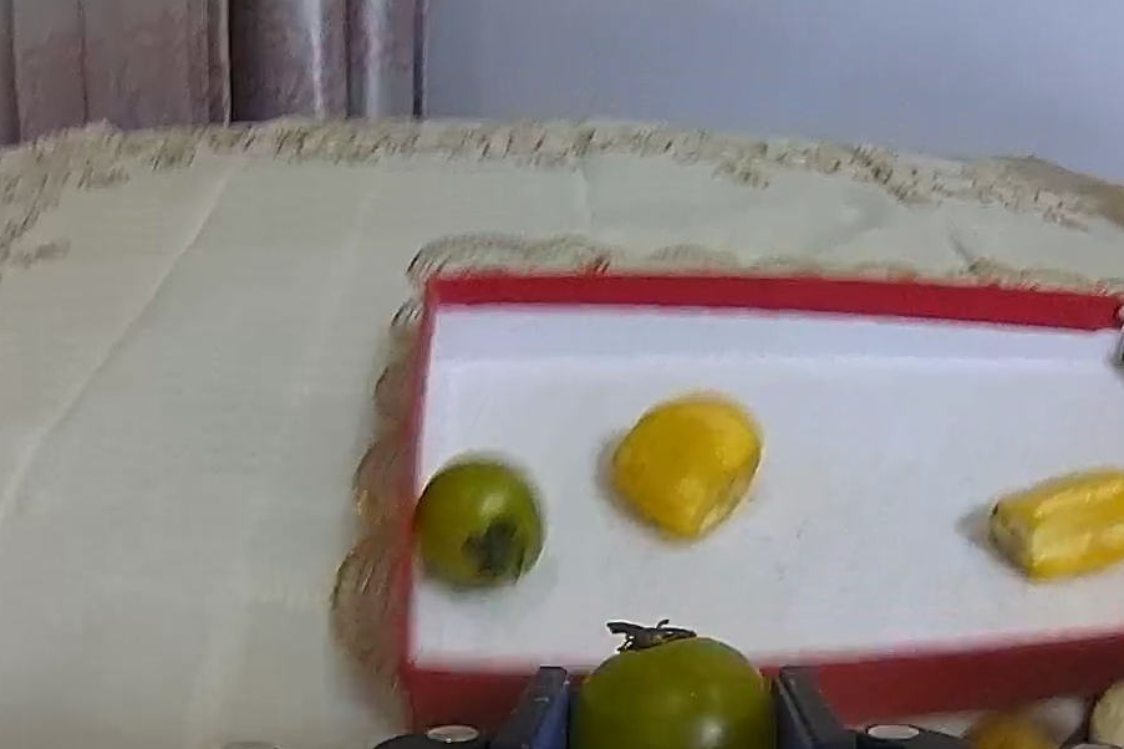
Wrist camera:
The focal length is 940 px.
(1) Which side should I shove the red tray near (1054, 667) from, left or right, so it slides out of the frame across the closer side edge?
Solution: left
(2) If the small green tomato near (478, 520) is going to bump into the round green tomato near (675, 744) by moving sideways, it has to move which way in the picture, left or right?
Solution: right
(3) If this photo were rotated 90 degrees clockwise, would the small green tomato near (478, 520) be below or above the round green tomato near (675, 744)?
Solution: above
